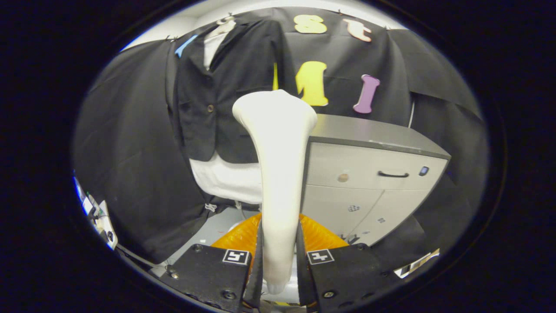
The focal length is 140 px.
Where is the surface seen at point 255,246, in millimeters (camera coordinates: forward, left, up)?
(80, 19, -72)

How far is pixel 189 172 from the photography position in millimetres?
1008

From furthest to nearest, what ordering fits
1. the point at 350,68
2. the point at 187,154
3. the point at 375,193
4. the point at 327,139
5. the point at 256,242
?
the point at 350,68
the point at 187,154
the point at 375,193
the point at 327,139
the point at 256,242

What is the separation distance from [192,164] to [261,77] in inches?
16.66

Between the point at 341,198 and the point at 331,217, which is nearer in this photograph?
the point at 341,198

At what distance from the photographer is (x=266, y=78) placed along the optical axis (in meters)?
0.325

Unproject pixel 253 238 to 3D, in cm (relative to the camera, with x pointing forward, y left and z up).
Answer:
(9.1, 2.3, -7.1)

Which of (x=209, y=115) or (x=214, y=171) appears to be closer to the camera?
(x=209, y=115)

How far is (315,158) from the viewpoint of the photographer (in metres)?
0.350

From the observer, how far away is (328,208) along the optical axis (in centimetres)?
44.0

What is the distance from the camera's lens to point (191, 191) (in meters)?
1.039

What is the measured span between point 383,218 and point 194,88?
92.1 cm

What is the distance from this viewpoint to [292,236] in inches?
4.06

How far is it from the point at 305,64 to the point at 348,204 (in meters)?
0.787

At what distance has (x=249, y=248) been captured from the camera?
0.076m

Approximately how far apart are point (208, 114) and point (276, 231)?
1.324 ft

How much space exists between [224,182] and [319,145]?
1.157 feet

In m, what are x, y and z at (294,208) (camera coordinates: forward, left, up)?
(0.118, -0.011, -0.051)

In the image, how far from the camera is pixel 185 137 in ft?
1.340

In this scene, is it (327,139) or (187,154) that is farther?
(187,154)

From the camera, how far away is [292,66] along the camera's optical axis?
345 millimetres

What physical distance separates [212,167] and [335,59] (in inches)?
34.99

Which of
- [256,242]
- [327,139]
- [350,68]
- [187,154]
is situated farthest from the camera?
[350,68]
